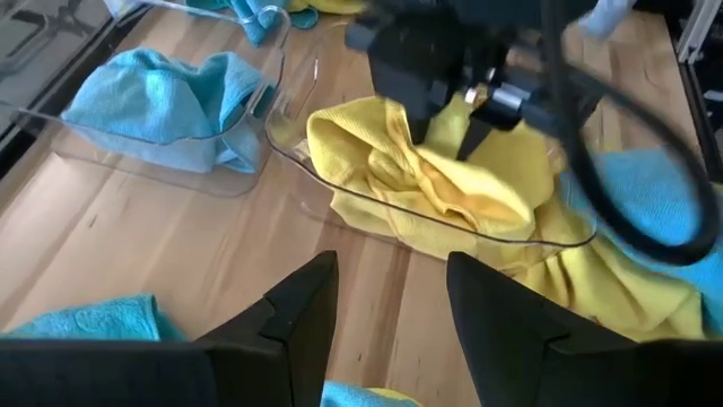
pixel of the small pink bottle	Not in the image
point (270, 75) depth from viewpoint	46 cm
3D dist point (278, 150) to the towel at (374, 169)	13 cm
